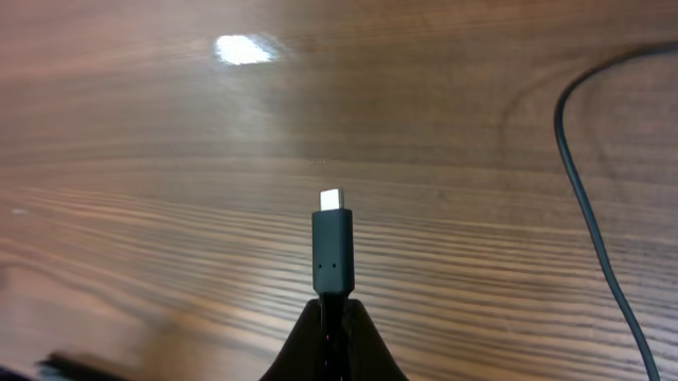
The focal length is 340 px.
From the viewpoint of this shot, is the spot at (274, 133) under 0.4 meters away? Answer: Yes
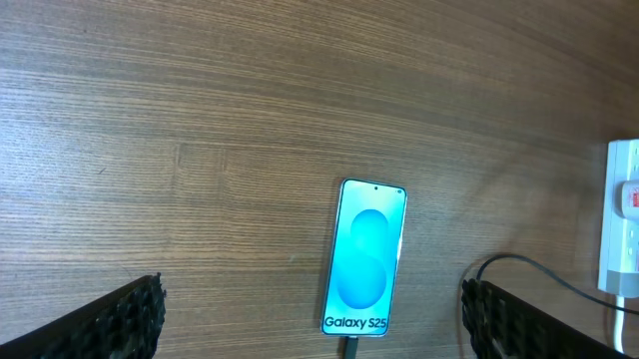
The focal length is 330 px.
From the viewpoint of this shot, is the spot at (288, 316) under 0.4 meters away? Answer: Yes
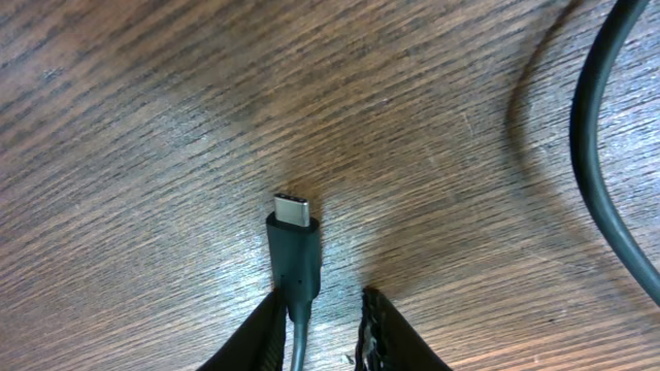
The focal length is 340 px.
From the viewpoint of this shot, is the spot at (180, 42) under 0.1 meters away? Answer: Yes
